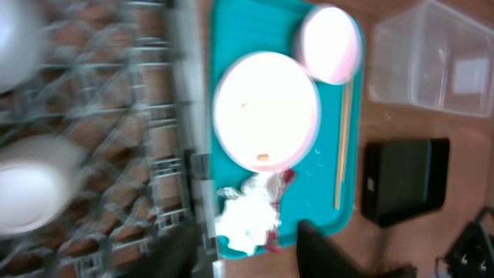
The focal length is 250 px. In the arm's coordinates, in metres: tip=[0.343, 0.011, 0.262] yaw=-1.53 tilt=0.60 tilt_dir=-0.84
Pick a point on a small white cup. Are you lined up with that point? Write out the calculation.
Small white cup: at (42, 174)
Going straight down, the gripper lands at: (153, 149)
Offset right in the picture ~ -0.094 m
Offset up in the picture ~ -0.002 m
Picture right, in the arm's axes = (cos(yaw), sin(yaw)) = (cos(-1.53), sin(-1.53)) = (0.041, -0.999)
Picture up, in the arm's axes = (-sin(yaw), cos(yaw)) = (0.999, 0.041)
Move = offset right * picture right + offset up * picture up = -0.094 * (0.041, -0.999) + (-0.002) * (0.999, 0.041) = (-0.006, 0.094) m
Goal = tip + move = (0.343, 0.011) + (-0.006, 0.094) = (0.337, 0.105) m
Distance to move = sqrt((-0.006)**2 + 0.094**2) = 0.094 m
Lined up (within 0.02 m)? 0.094 >= 0.02, so no
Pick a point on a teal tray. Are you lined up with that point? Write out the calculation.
Teal tray: at (255, 24)
Going straight down, the gripper lands at: (153, 149)
Offset right in the picture ~ 0.150 m
Offset up in the picture ~ 0.184 m
Picture right, in the arm's axes = (cos(yaw), sin(yaw)) = (cos(-1.53), sin(-1.53)) = (0.041, -0.999)
Picture up, in the arm's axes = (-sin(yaw), cos(yaw)) = (0.999, 0.041)
Move = offset right * picture right + offset up * picture up = 0.150 * (0.041, -0.999) + 0.184 * (0.999, 0.041) = (0.190, -0.142) m
Goal = tip + move = (0.343, 0.011) + (0.190, -0.142) = (0.533, -0.131) m
Distance to move = sqrt(0.190**2 + (-0.142)**2) = 0.237 m
Lined up (within 0.02 m)? 0.237 >= 0.02, so no
